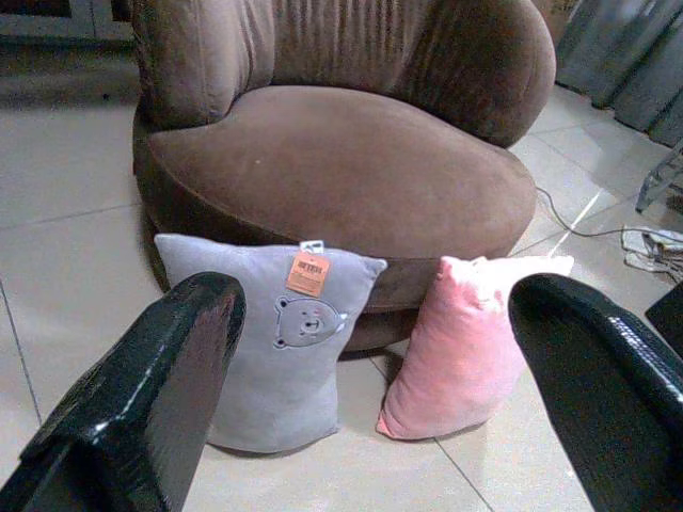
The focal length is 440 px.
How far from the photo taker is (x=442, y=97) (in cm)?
102.0

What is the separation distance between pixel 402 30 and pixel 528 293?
1.018m

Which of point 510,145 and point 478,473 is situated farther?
point 510,145

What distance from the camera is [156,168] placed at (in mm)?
688

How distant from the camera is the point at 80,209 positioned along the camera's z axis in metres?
1.026

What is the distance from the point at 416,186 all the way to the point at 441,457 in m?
0.509

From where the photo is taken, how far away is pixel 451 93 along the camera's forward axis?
100.6cm

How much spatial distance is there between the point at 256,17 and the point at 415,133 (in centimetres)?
37.1

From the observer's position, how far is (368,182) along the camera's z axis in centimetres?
67.9

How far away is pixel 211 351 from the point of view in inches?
3.28

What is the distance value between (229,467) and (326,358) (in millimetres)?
279

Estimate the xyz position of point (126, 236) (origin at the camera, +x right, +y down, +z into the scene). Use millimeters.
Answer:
(-504, -40, 1005)

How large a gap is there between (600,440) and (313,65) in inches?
38.52

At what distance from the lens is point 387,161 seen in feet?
2.393

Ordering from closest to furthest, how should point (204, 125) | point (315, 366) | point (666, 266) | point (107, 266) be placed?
point (315, 366)
point (204, 125)
point (107, 266)
point (666, 266)

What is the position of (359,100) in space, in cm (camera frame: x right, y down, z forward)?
(3.1, -32.9, 93.6)

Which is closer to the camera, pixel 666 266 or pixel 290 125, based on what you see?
pixel 290 125

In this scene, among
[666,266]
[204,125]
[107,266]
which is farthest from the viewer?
[666,266]

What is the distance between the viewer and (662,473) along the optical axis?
0.201 ft

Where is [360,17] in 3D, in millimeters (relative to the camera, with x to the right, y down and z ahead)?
(34, -508, 934)

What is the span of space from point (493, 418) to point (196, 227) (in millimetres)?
703

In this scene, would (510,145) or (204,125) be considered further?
(510,145)

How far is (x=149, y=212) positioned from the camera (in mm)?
764
